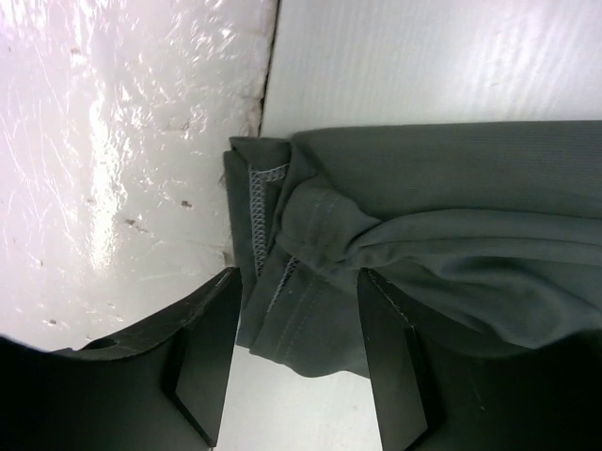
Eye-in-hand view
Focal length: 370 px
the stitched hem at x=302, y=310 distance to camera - 8 inches
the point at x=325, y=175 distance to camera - 7 inches
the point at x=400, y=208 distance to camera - 7 inches
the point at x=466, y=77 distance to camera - 6 inches
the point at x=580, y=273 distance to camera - 7 inches
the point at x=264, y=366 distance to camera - 9 inches
